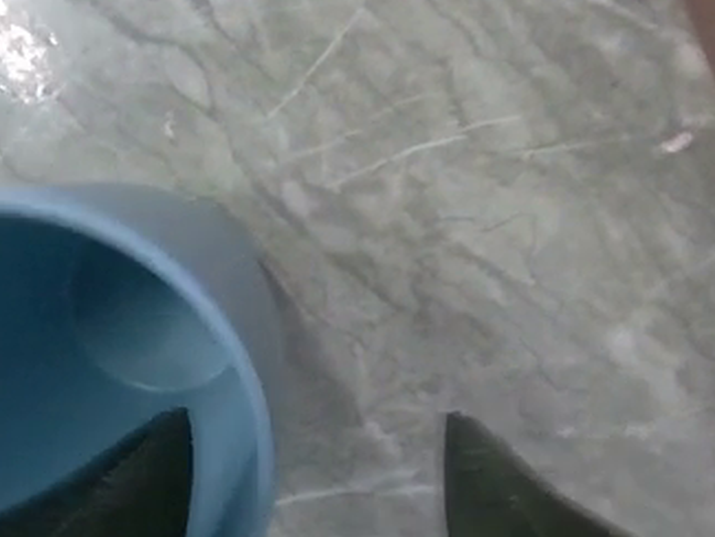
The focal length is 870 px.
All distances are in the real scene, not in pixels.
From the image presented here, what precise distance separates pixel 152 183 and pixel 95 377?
0.05m

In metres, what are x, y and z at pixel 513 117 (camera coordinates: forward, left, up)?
(0.218, -0.039, 0.037)

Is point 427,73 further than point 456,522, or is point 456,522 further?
point 427,73

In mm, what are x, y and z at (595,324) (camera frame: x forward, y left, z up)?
(227, -62, -15)

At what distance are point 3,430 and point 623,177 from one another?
0.16 m

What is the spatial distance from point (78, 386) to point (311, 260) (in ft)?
0.22

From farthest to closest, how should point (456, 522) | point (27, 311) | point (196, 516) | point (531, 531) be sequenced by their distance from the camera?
point (27, 311) > point (196, 516) > point (456, 522) > point (531, 531)

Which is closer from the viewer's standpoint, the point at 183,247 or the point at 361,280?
the point at 183,247

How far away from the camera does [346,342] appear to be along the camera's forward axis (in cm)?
22.8

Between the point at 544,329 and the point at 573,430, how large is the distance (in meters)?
0.03

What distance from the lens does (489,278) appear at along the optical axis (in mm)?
225

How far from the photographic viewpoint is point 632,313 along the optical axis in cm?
22.7

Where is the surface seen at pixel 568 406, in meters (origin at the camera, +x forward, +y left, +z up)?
(0.231, -0.057, -0.037)

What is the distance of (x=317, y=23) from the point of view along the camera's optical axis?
0.702 feet

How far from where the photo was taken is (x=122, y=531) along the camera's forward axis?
0.325 ft

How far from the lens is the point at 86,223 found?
0.12m

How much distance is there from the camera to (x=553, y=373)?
23.0 centimetres

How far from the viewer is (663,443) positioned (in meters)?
0.23

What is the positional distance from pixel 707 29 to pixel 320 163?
0.10 meters

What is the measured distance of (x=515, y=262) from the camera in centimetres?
22.4

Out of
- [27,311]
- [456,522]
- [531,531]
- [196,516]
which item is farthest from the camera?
[27,311]

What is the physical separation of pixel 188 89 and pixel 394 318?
0.08 metres

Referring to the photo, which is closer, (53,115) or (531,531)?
(531,531)
